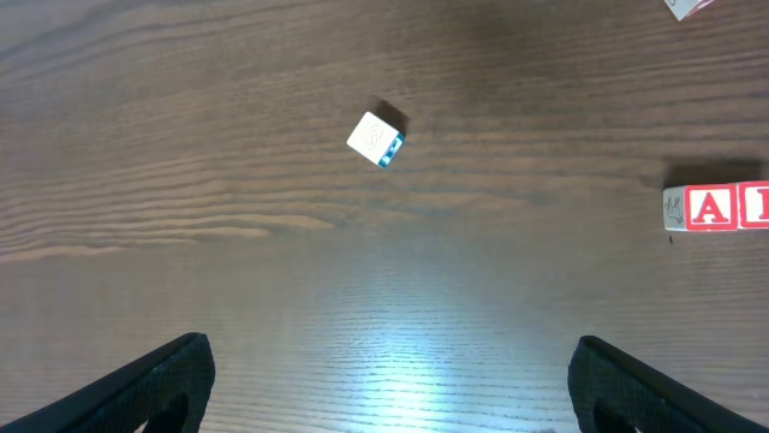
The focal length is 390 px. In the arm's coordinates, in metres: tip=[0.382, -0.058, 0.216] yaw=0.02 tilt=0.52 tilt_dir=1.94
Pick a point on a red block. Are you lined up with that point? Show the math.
Red block: at (711, 199)
Going straight down, the gripper lands at: (439, 268)
Offset right in the picture ≈ 0.176 m
Offset up in the picture ≈ 0.051 m
Picture right, in the arm's axes = (cos(yaw), sin(yaw)) = (cos(0.02), sin(0.02)) = (1.000, 0.020)
Picture up, in the arm's axes = (-sin(yaw), cos(yaw)) = (-0.020, 1.000)
Move = offset right × picture right + offset up × picture up = 0.176 × (1.000, 0.020) + 0.051 × (-0.020, 1.000) = (0.175, 0.055) m
Target = tip + move = (0.382, -0.058) + (0.175, 0.055) = (0.557, -0.003) m
Distance to move = √(0.175² + 0.055²) = 0.183 m
Lined up (within 0.02 m)? 0.183 ≥ 0.02, so no
